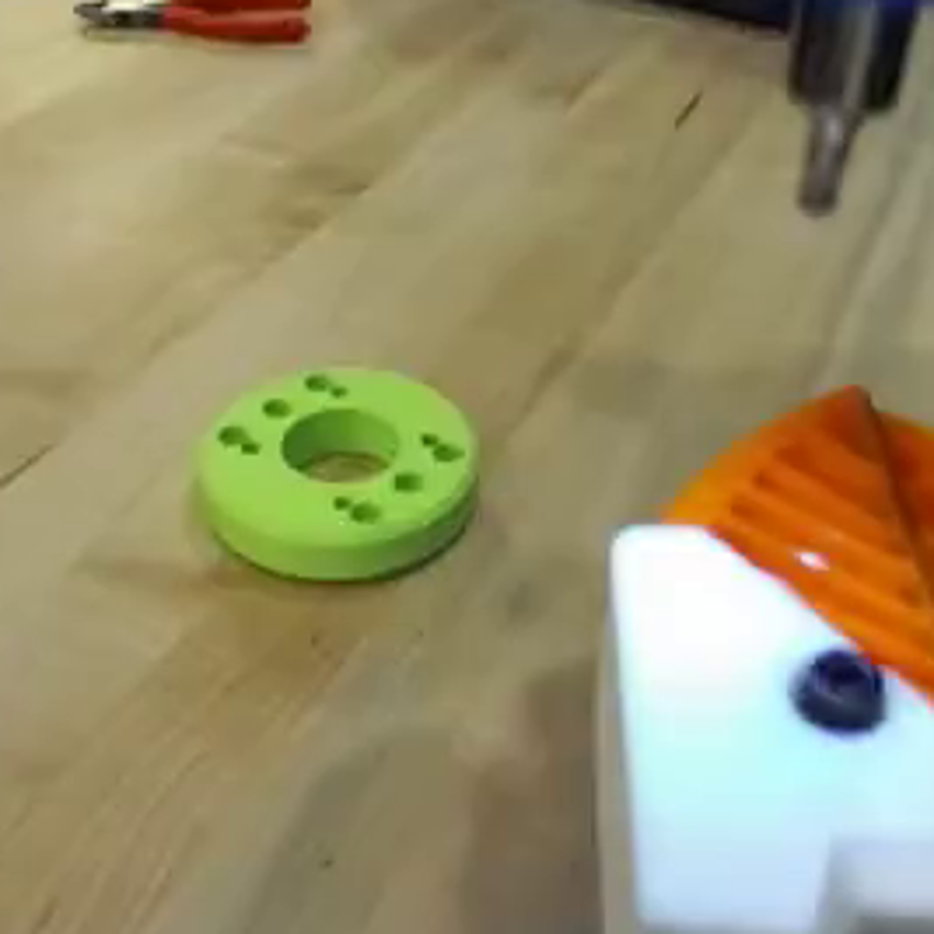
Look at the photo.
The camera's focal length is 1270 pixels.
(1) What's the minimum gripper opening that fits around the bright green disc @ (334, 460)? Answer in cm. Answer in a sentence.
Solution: The breadth of the bright green disc @ (334, 460) is about 8.6 cm.
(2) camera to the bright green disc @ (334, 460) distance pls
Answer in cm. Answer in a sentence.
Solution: The estimated depth of the bright green disc @ (334, 460) from the camera is 42.9 cm.
